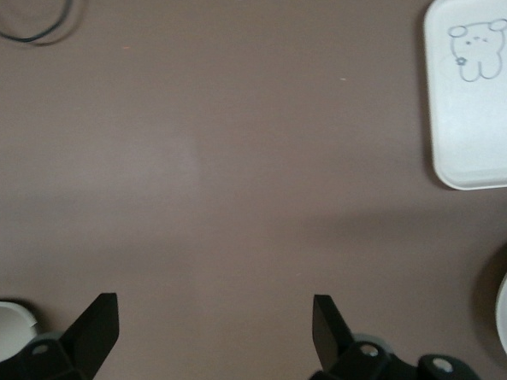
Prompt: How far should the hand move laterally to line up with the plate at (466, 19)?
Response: Right 26.5 centimetres.

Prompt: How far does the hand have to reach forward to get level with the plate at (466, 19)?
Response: Approx. 22.2 centimetres.

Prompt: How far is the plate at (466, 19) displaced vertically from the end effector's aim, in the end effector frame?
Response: Up 23.2 centimetres.

